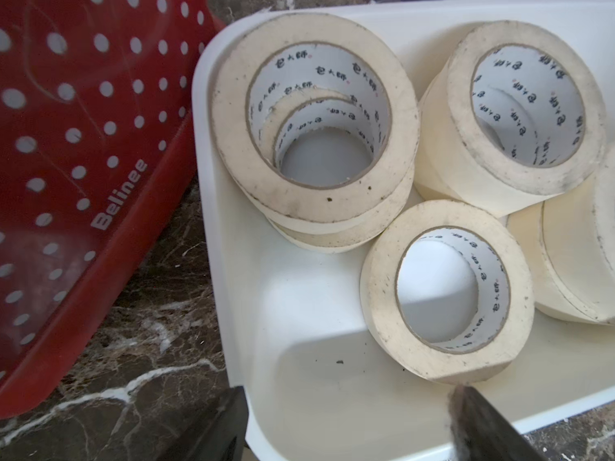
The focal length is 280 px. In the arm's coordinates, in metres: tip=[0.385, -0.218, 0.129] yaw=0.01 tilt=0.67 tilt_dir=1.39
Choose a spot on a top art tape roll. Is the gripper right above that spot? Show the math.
Top art tape roll: at (312, 52)
Going straight down, the gripper lands at: (326, 346)
Error right in the image ~ -0.015 m
Error up in the image ~ 0.166 m
Image right, in the arm's axes = (cos(yaw), sin(yaw)) = (cos(0.01), sin(0.01)) = (1.000, 0.010)
Image up, in the arm's axes = (-sin(yaw), cos(yaw)) = (-0.010, 1.000)
Move = error right * image right + error up * image up = -0.015 * (1.000, 0.010) + 0.166 * (-0.010, 1.000) = (-0.017, 0.166) m
Goal = tip + move = (0.385, -0.218) + (-0.017, 0.166) = (0.368, -0.052) m
Distance to move = sqrt((-0.017)**2 + 0.166**2) = 0.167 m
Lined up (within 0.02 m)? 0.167 >= 0.02, so no
